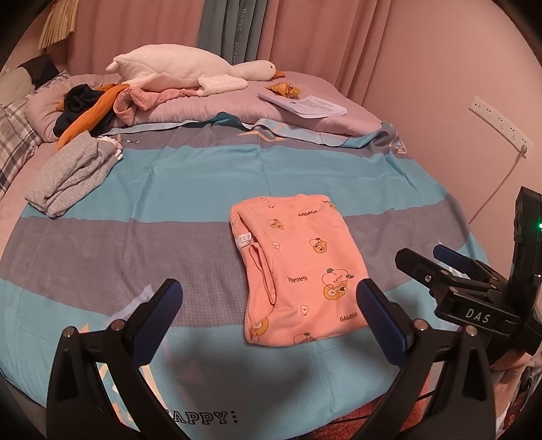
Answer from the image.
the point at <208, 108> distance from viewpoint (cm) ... 55.2
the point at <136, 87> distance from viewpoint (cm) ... 44.7
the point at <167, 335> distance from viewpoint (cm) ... 19.0
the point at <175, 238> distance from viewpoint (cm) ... 28.7
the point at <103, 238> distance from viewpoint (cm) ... 25.6
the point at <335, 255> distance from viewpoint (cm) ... 29.3
